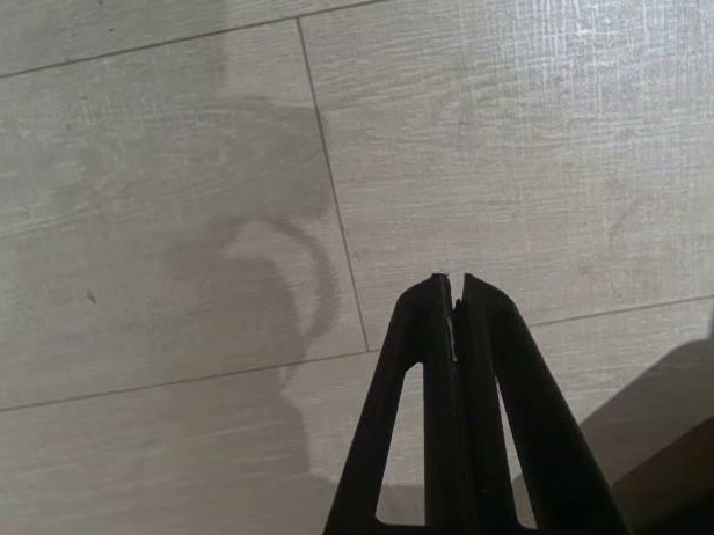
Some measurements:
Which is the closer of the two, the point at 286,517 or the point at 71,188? The point at 71,188.
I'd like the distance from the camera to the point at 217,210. 44.7cm.
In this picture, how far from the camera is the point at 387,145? 43.0cm.
